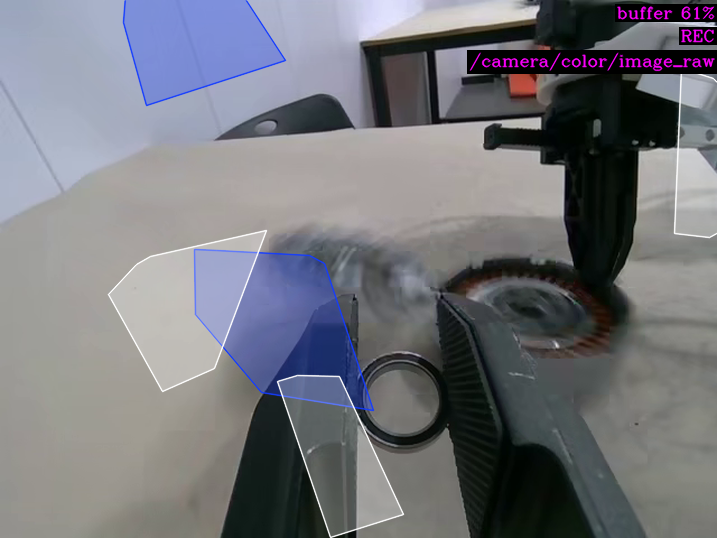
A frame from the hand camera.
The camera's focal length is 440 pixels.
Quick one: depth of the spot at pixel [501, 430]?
6.0 cm
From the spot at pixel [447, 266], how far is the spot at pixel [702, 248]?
15.1 cm
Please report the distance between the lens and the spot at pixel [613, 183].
21.4 cm
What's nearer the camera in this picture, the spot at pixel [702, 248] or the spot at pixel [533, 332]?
The spot at pixel [533, 332]
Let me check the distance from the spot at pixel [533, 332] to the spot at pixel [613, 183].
8.4 cm
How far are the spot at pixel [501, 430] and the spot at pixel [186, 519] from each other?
16.8 cm
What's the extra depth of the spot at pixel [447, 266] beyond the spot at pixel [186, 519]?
11.3 cm
